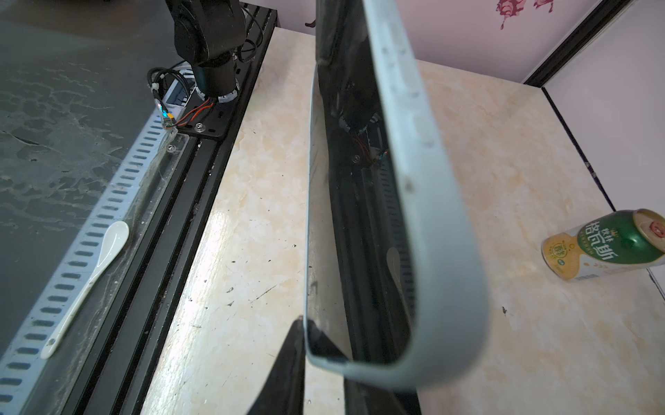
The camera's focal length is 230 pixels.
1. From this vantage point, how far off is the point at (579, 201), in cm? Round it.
Maybe 44 centimetres.
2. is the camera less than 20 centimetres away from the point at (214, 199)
Nope.
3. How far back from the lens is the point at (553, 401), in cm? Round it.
About 27 centimetres.
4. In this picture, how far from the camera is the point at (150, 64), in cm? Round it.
Maybe 42 centimetres.
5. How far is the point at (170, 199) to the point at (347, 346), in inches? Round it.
Looks like 11 inches.
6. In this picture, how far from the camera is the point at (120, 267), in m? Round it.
Depth: 0.26 metres.
